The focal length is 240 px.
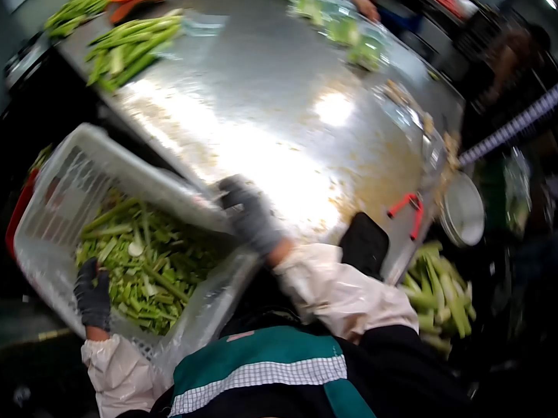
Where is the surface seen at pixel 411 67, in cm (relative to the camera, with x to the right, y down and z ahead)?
(57.2, -59.3, 75.7)

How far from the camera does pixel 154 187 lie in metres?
0.47

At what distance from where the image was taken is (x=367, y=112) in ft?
2.15

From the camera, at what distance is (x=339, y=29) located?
0.68 m

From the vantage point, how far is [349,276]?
0.33 meters

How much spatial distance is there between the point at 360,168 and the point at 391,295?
397 millimetres

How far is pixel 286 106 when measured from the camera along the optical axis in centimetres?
61.1

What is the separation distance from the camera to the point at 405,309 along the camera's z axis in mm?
289

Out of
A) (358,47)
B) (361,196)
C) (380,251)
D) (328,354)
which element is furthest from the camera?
(358,47)

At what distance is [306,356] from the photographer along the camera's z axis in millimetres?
232

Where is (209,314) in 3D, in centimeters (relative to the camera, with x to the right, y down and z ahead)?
(-12.8, 19.9, 39.8)

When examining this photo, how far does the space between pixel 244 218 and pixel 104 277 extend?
0.28m

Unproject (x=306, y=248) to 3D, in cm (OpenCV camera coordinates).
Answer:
(3.9, 5.6, 33.4)

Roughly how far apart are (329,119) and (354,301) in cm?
50.3

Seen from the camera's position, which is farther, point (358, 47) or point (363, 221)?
point (358, 47)

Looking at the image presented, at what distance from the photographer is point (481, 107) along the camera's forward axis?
1.07 m

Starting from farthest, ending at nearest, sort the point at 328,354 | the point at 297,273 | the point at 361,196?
the point at 361,196, the point at 297,273, the point at 328,354

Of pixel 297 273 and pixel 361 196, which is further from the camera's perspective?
pixel 361 196

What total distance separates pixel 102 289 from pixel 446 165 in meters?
0.95

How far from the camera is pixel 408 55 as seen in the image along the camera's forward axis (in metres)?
0.76

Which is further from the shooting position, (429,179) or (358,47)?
(358,47)

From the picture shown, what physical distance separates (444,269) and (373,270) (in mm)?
422

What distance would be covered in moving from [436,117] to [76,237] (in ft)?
4.67
